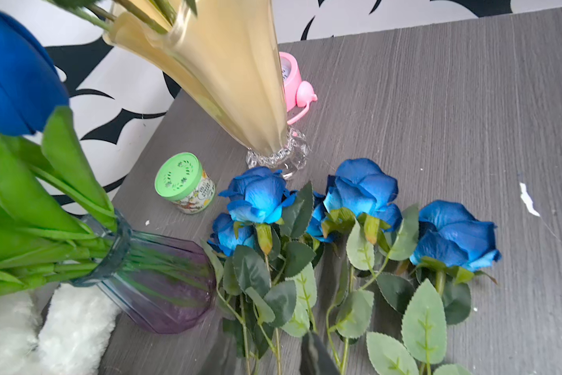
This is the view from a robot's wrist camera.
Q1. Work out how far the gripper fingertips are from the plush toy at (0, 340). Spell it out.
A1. Thirty-two centimetres.

